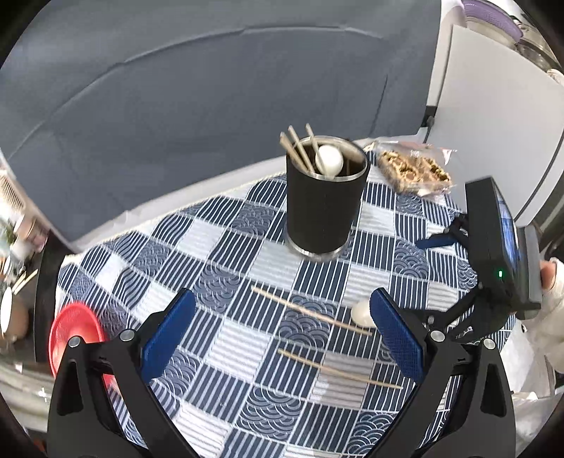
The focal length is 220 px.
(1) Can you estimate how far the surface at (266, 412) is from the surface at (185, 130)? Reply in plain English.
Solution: Straight-line distance, the surface at (185, 130) to the surface at (266, 412): 48.0 cm.
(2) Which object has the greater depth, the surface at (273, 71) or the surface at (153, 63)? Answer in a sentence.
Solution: Checking the surface at (273, 71) against the surface at (153, 63), the farther from the camera turns out to be the surface at (273, 71).
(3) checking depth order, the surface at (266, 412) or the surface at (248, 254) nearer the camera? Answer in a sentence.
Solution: Of the surface at (266, 412) and the surface at (248, 254), nearest the camera position is the surface at (266, 412).
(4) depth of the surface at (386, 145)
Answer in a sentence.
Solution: In camera coordinates, the surface at (386, 145) has a depth of 47.1 cm.
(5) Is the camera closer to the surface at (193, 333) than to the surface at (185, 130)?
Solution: Yes
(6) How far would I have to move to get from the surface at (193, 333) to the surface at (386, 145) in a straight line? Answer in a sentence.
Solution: Measured point to point, the surface at (193, 333) and the surface at (386, 145) are 57.0 cm apart.
